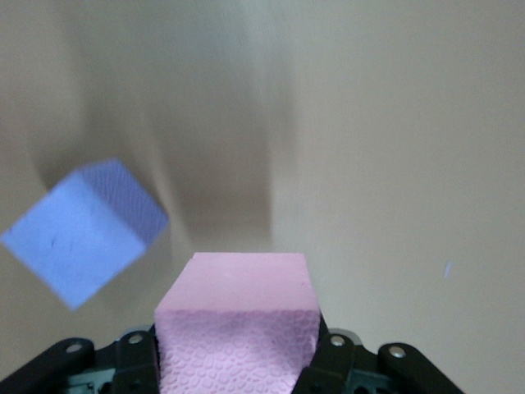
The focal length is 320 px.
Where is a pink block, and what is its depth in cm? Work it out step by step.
Location: (238, 318)
Edges: (155, 323), (318, 323)
Size in the image = 318 − 155 = 163 px
Real size ≈ 5.9 cm
Distance from the camera = focal length × real size / size in the image = 320 × 5.9 / 163 = 11.6 cm
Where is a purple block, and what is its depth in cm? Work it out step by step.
Location: (97, 221)
Edges: (51, 190), (120, 270)
Size in the image = √((120 − 51)² + (270 − 190)²) = 106 px
Real size ≈ 5.8 cm
Distance from the camera = focal length × real size / size in the image = 320 × 5.8 / 106 = 17.5 cm
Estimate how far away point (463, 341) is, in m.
0.283
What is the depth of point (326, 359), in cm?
10.2
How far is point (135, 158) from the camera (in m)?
0.231
